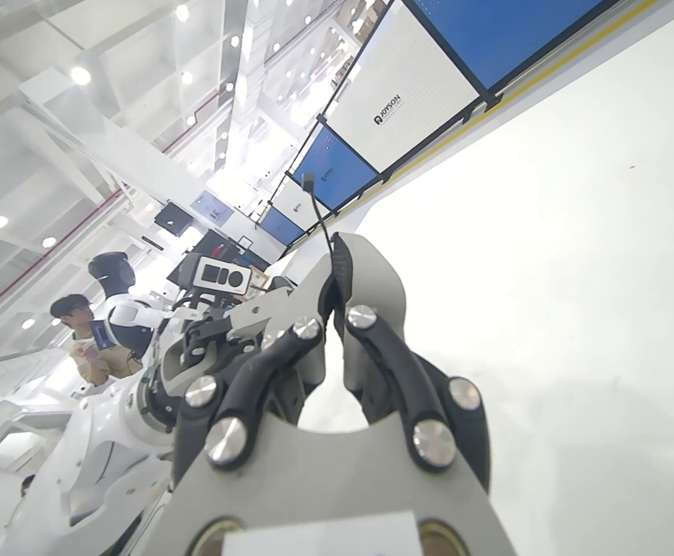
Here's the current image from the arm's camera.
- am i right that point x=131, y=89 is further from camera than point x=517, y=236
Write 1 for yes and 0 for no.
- 1
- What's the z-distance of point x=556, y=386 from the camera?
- 6.6 in
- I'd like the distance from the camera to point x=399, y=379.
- 2.8 in
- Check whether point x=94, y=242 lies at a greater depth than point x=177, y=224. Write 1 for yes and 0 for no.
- 1
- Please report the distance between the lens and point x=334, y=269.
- 4.6 in
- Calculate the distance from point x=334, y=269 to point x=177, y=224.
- 152.9 in
